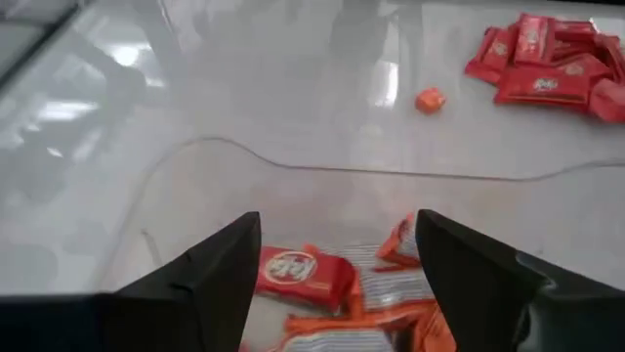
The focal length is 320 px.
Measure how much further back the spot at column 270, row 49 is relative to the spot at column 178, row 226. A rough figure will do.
It's 0.11 m farther away.

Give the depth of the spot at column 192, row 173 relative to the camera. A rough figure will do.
Around 0.27 m.

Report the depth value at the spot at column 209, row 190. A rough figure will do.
The depth is 0.27 m.

